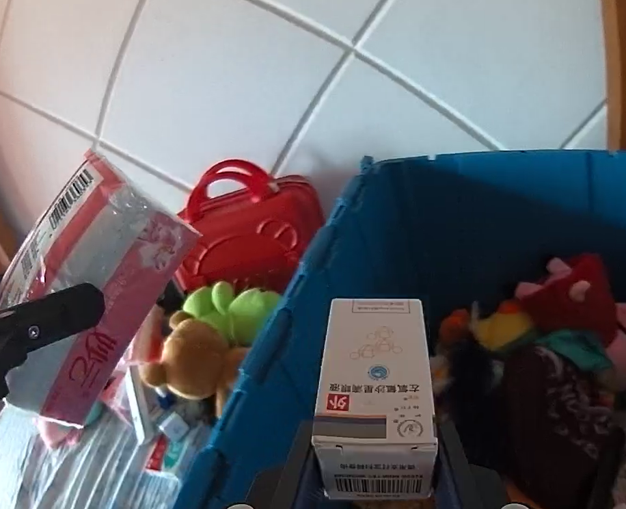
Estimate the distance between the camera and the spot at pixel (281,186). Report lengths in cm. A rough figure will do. Depth: 76 centimetres.
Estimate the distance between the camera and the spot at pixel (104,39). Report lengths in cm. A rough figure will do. Depth: 75 centimetres.
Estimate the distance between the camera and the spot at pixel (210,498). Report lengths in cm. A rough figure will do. Depth: 20 centimetres.
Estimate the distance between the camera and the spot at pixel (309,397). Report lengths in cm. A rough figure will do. Depth: 30 centimetres.
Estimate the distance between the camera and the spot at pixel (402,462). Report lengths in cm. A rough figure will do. Depth: 9 centimetres.
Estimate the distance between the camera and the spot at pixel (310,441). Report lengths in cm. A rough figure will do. Depth: 10 centimetres.
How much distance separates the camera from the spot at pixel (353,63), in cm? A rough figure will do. 71 centimetres.
